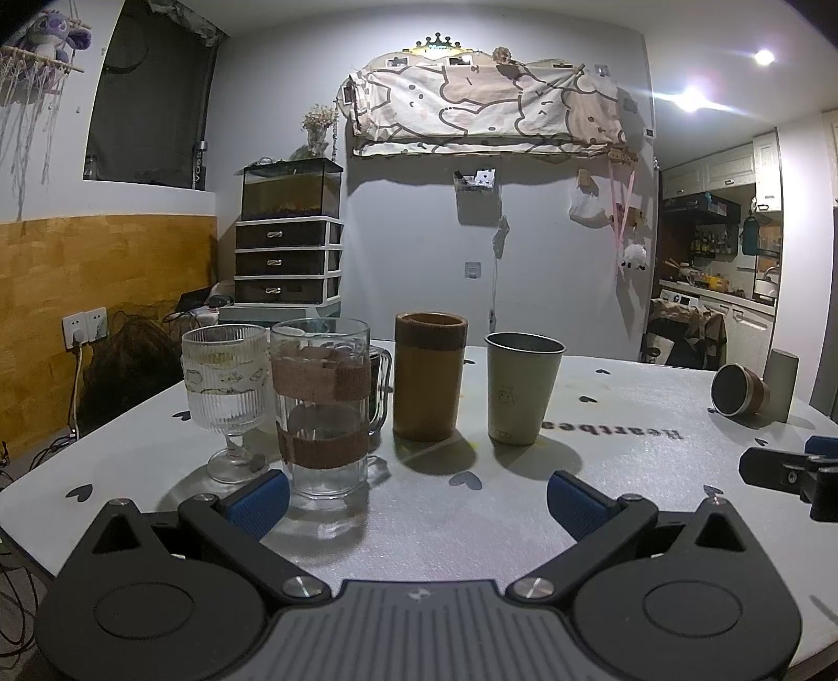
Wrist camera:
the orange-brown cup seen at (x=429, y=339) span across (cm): 6
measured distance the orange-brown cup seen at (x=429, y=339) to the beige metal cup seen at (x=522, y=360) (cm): 8
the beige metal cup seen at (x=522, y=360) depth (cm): 34
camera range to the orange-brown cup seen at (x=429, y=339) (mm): 345
